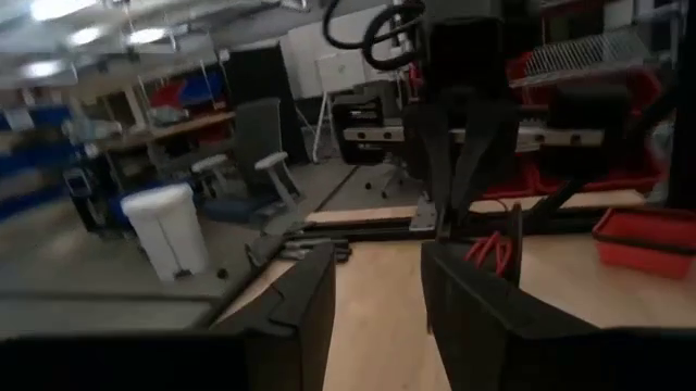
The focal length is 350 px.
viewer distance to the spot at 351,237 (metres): 0.76
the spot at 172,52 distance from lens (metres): 5.09
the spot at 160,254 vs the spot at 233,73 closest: spot at 160,254
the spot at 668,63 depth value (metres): 1.63
